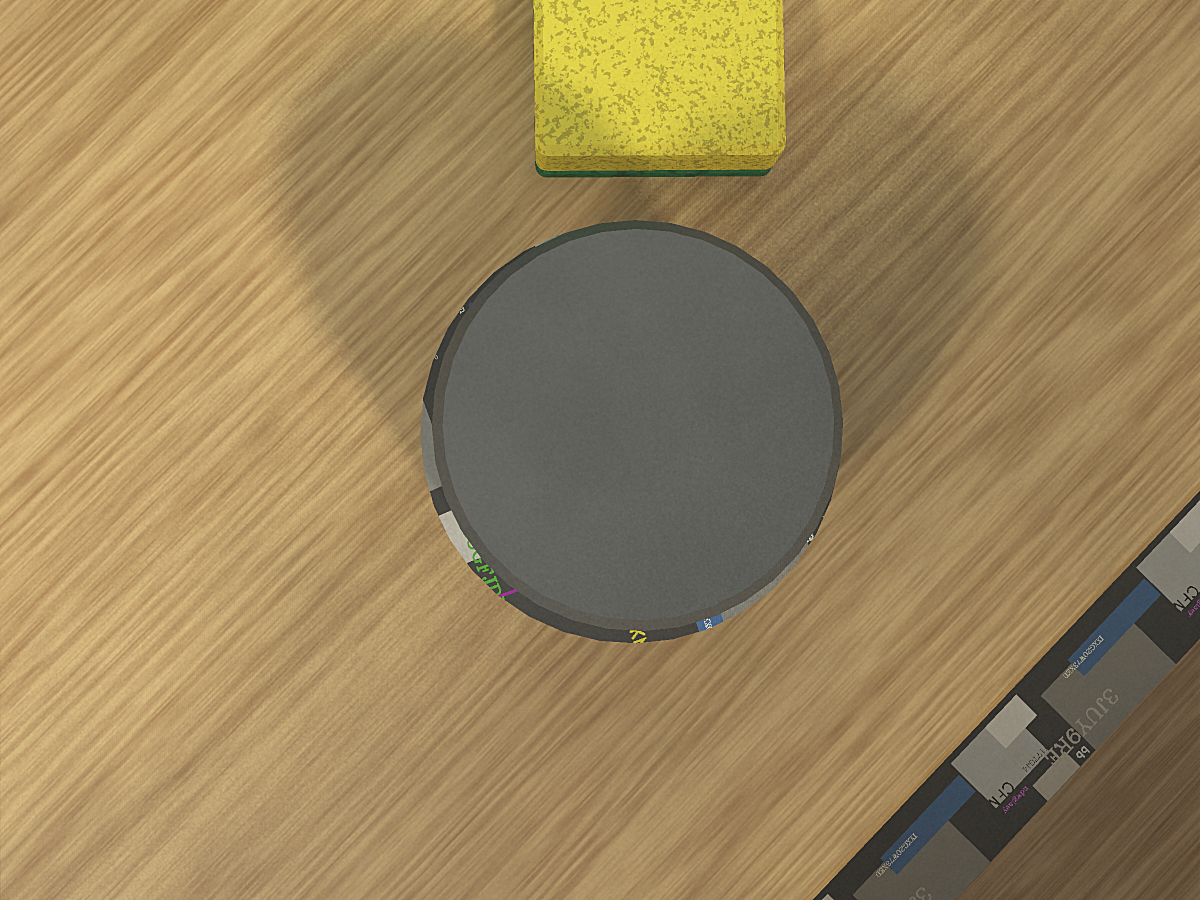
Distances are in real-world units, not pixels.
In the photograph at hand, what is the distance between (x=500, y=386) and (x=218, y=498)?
0.118 metres

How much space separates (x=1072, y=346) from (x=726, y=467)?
0.139 metres

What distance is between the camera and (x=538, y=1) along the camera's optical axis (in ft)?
1.207

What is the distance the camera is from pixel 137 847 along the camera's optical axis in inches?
14.81

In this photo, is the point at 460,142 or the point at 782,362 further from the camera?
the point at 460,142

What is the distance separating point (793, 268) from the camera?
39.1 cm

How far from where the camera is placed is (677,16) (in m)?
0.368

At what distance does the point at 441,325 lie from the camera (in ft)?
1.267

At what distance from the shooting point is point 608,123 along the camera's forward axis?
36.6 cm

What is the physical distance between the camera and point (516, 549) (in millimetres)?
289

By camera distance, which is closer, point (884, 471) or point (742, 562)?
point (742, 562)

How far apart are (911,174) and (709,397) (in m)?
0.129

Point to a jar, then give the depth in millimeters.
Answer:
[632, 431], 291 millimeters

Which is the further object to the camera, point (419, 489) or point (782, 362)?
point (419, 489)

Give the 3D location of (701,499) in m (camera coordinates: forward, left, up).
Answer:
(0.291, -0.018, -0.009)

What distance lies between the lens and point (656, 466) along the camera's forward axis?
0.291m

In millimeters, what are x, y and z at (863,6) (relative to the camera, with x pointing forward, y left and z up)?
(395, -64, 107)

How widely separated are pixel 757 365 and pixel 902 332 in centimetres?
10.8
